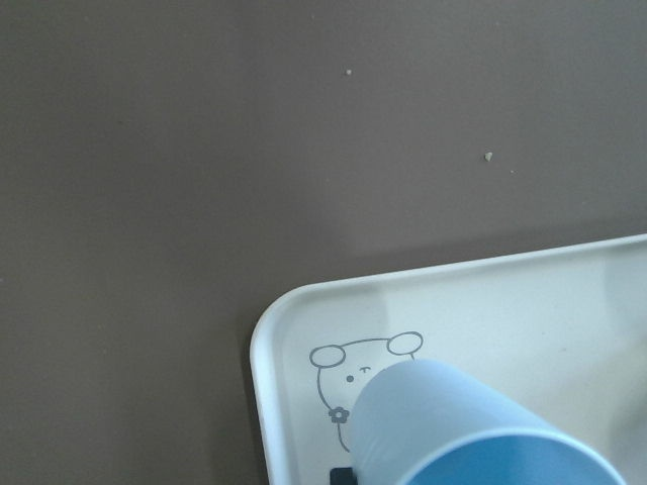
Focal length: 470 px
Give the 3D distance separating the spot at pixel (199,338) and the spot at pixel (215,405). Measure in centimeters. Answer in a sentence. I get 3.6cm.
Measure the straight-line distance from the spot at pixel (143,305) to the spot at pixel (579,213). Measure in centimeters. Answer in a sentence. That's roughly 23.1cm.
Need depth of the spot at pixel (361,193) from the camera. Measure in centimeters. Tell me briefly. Estimated at 23.7cm.
